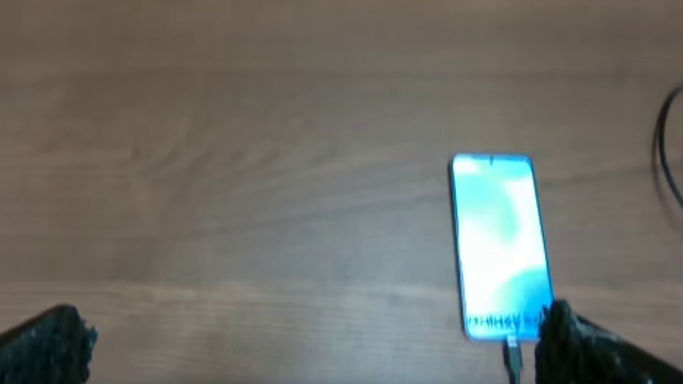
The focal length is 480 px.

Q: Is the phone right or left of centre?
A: right
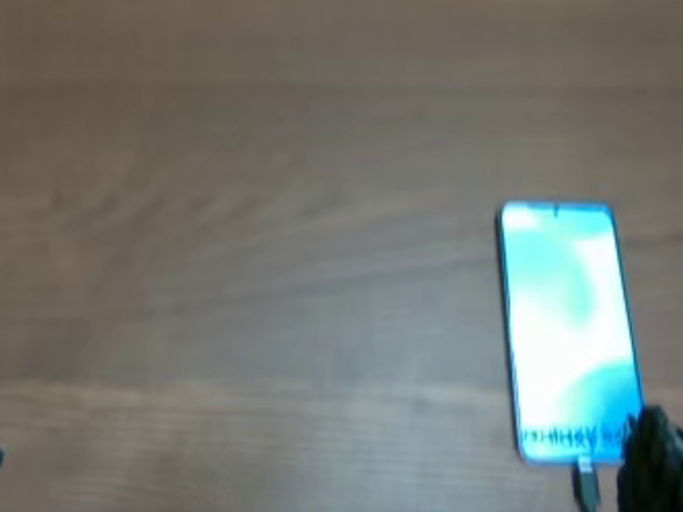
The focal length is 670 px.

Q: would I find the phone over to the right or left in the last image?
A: right
